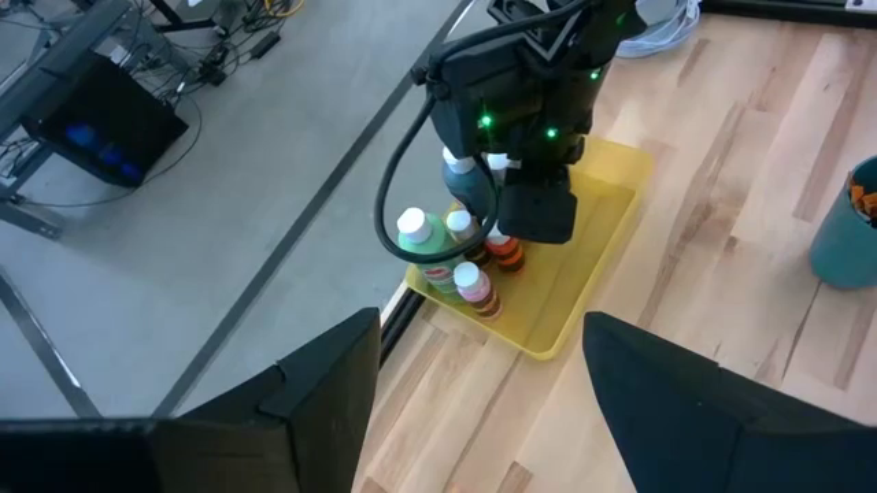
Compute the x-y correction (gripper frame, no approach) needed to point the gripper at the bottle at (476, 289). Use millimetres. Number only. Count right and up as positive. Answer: (23, -133)
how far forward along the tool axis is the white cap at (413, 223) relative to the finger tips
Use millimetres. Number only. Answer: 295
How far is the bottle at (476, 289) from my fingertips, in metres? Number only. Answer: 0.338
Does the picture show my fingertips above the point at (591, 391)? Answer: Yes.
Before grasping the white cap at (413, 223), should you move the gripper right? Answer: No.
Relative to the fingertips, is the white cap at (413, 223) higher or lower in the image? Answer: Higher.
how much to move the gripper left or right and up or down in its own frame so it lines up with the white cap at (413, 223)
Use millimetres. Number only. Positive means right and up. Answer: (-38, -61)
